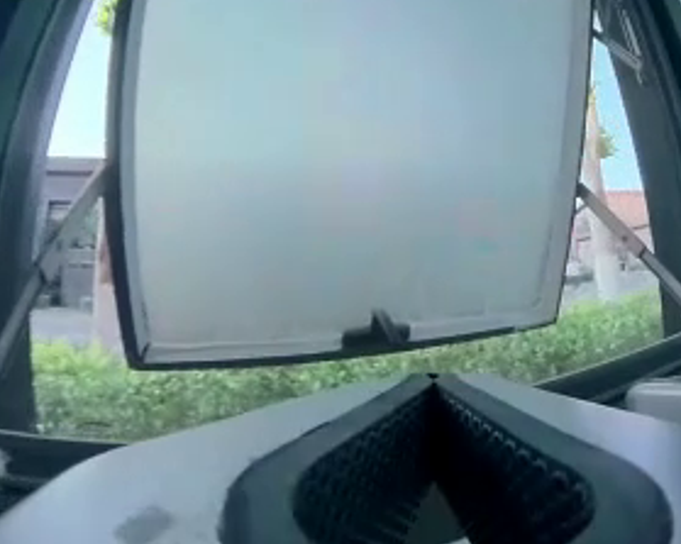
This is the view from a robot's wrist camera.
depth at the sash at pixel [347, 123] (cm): 53.2
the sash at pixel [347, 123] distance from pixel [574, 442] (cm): 53.4
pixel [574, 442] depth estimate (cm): 7.0
